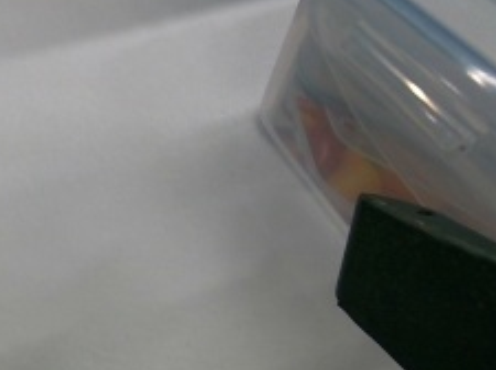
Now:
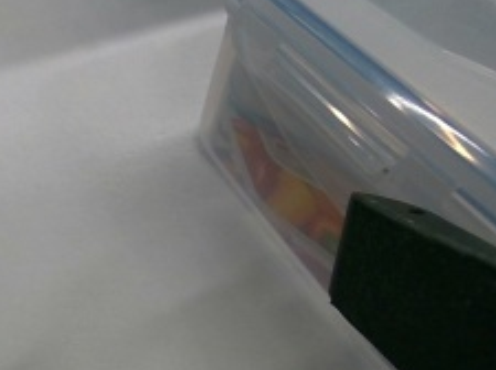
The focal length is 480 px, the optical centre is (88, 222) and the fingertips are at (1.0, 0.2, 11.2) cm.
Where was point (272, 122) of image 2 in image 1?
[341, 100]
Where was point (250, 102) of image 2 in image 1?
[319, 80]
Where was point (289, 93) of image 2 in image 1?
[365, 70]
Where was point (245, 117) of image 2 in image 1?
[312, 96]
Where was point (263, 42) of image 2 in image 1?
[341, 20]
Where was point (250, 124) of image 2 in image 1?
[316, 103]
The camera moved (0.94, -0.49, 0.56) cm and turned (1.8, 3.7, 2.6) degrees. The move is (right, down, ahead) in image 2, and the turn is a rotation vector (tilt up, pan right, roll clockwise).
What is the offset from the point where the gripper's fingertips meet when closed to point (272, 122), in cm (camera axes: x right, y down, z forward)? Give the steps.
Same point in image 1: (341, 100)
Lens distortion: small
Corrected for the turn = (341, 100) rotated by (-1.8, -3.7, -2.6) degrees = (296, 109)
Shift in x = 296 − 272 = 24 px
Pixels from centre = 296 − 88 = 208 px
Depth = (focal length × move right − pixels from centre × move ahead) / shift = (480 × 0.94 − 208 × 0.56) / 24 = (451.2 − 116.48) / 24 = 334.72 / 24 = 13.9 cm
Right of the camera = (x − centre x) × depth / focal length = (272 − 88) × 13.9 / 480 = 5.3 cm
Down from the camera = (y − centre y) × depth / focal length = (122 − 222) × 13.9 / 480 = -2.9 cm
From the fingertips = (right, down, depth) − fingertips = (5.3, -2.9, 13.9) − (1.0, 0.2, 11.2) = (4.3, -3.1, 2.7) cm
Between the fingers? no
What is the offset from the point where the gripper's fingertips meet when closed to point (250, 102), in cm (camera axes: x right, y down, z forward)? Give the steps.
Same point in image 1: (319, 80)
Lens distortion: small
Corrected for the turn = (319, 80) rotated by (-1.8, -3.7, -2.6) degrees = (274, 91)
Shift in x = 274 − 250 = 24 px
Pixels from centre = 274 − 88 = 186 px
Depth = (focal length × move right − pixels from centre × move ahead) / shift = (480 × 0.94 − 186 × 0.56) / 24 = (451.2 − 104.16) / 24 = 347.04 / 24 = 14.5 cm
Right of the camera = (x − centre x) × depth / focal length = (250 − 88) × 14.5 / 480 = 4.9 cm
Down from the camera = (y − centre y) × depth / focal length = (102 − 222) × 14.5 / 480 = -3.6 cm
From the fingertips = (right, down, depth) − fingertips = (4.9, -3.6, 14.5) − (1.0, 0.2, 11.2) = (3.9, -3.8, 3.3) cm
Between the fingers? no
